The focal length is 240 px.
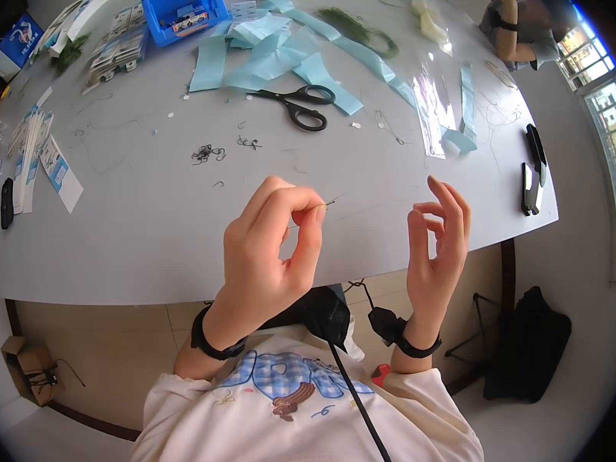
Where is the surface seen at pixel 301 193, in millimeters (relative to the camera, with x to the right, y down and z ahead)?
(-4, -23, 144)

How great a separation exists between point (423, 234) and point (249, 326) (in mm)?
170

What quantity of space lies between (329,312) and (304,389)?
19.4 cm

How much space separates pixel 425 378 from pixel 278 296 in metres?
0.271

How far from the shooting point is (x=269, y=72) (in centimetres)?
26.4

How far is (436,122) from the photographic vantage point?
31.1 cm

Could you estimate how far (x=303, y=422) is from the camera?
182 mm

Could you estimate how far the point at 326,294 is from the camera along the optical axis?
43.9 centimetres

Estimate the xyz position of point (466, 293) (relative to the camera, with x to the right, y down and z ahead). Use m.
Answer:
(1.037, 0.402, 1.240)

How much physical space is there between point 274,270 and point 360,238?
0.495 feet

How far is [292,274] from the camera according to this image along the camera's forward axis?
15.5cm

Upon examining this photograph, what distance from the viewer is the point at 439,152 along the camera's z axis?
0.305m

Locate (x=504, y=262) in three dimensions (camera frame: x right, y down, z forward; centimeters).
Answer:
(152.6, 23.7, 133.4)

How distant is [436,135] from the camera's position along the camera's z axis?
30.8cm

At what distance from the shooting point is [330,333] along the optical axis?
387 mm

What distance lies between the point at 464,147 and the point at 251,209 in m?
0.362

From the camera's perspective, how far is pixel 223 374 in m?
0.244

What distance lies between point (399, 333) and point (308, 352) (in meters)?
0.144
